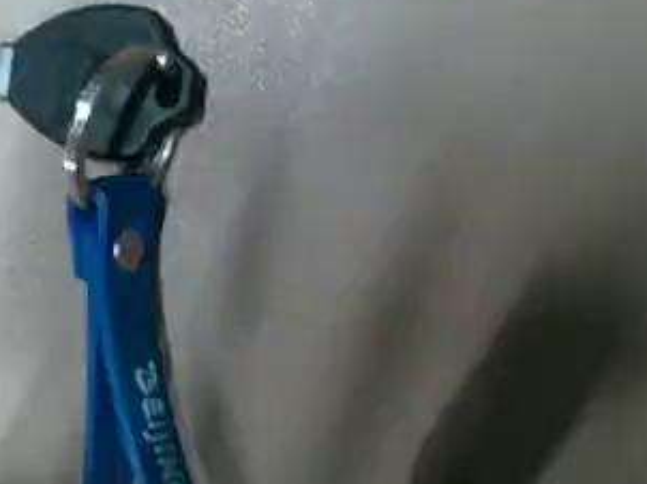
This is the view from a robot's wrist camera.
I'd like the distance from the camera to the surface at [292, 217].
15.4 centimeters

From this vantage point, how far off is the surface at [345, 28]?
15.0 centimeters

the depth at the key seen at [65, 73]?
14.1 centimeters

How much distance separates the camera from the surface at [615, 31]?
15.2 centimeters

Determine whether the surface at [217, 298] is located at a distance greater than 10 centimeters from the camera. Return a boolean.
true

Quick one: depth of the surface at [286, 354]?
15.7 centimeters

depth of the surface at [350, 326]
15.7 centimeters

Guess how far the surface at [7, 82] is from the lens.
14.6 centimeters

